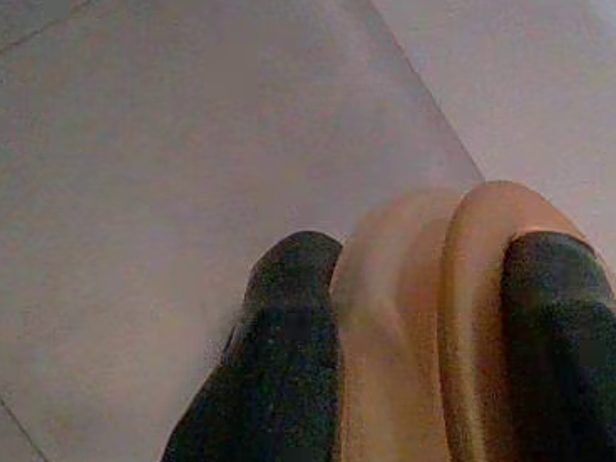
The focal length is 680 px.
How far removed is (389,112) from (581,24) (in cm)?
32.4

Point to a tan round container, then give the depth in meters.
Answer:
(449,402), 0.070 meters

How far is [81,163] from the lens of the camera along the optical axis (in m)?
0.691

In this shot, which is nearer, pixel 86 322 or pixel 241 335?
pixel 241 335

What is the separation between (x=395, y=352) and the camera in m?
0.075

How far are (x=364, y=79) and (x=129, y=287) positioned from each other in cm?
32.0

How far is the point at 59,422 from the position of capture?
676 mm

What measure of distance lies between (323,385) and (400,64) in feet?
2.295

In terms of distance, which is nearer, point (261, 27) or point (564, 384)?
point (564, 384)

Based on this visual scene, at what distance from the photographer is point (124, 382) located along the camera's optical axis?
0.684m

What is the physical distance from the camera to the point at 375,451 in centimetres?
7.1

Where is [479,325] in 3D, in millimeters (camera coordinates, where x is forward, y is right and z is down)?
(76, 20, 11)

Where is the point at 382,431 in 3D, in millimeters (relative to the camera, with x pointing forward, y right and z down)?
(71, 8, 21)

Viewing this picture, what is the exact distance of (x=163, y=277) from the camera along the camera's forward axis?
0.692m

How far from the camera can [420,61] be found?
2.317ft

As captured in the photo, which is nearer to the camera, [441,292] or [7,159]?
[441,292]

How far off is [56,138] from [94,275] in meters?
0.139

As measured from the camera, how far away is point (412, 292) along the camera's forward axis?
0.082 m
